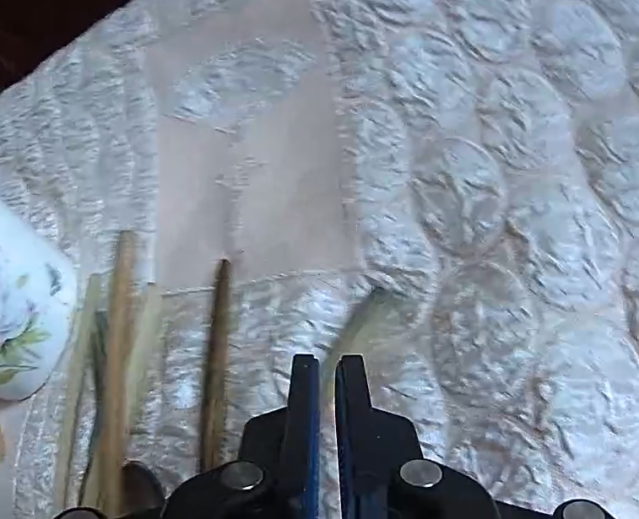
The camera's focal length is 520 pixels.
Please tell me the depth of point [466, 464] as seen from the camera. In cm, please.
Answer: 12.9
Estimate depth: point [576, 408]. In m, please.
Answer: 0.120
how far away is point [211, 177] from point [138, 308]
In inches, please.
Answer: 2.6
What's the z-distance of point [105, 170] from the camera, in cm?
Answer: 26.5
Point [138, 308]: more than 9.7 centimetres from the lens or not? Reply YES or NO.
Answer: YES
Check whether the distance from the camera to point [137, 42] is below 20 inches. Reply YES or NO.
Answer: YES
